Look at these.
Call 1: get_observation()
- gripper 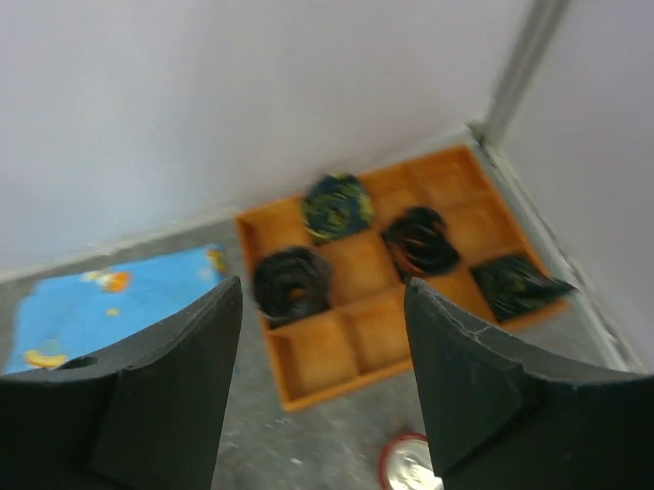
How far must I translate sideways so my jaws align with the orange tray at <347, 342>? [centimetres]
2.9 right

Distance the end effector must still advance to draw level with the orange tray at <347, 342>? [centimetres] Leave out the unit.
13.9

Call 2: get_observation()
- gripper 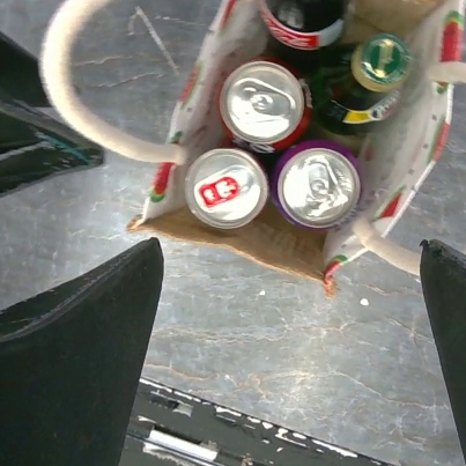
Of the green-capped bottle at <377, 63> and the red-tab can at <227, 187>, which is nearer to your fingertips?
green-capped bottle

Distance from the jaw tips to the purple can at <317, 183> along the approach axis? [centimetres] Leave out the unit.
12.3

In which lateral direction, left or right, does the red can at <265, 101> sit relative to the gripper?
left

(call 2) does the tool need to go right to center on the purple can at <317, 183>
Yes

